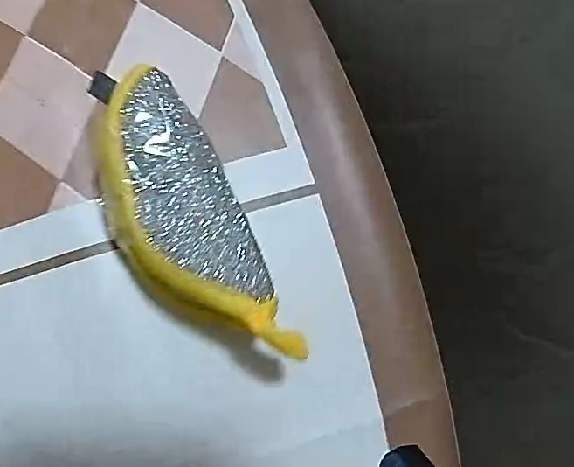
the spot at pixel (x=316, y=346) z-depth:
22.9 cm
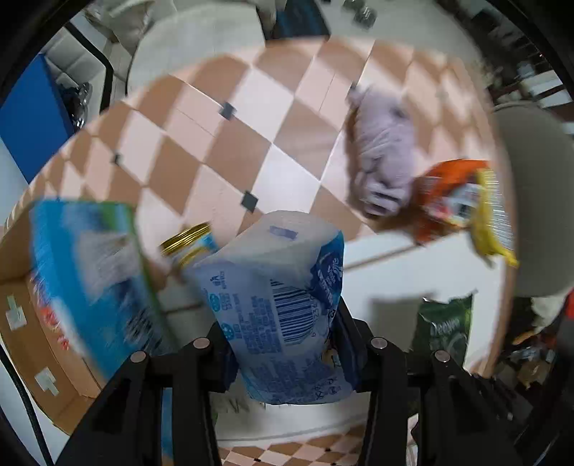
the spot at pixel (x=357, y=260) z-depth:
18.2 cm
